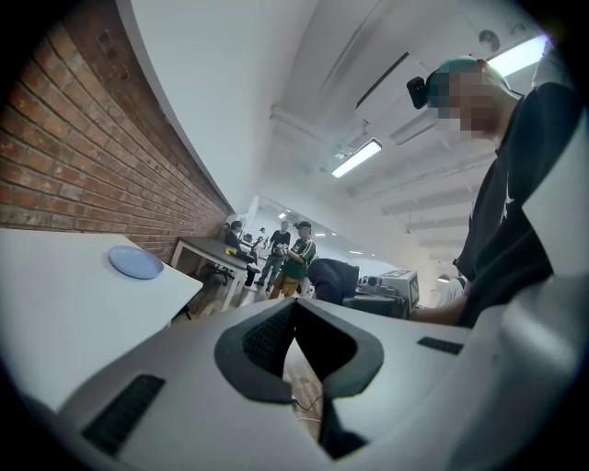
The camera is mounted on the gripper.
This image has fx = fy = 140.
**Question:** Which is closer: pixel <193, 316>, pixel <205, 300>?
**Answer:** pixel <193, 316>

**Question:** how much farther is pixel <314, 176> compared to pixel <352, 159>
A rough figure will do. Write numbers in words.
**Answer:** one hundred fifty-three centimetres

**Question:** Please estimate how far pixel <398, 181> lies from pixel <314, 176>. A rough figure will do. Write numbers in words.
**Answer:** two hundred seven centimetres

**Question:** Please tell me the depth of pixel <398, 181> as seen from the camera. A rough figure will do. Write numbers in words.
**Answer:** two hundred sixty centimetres

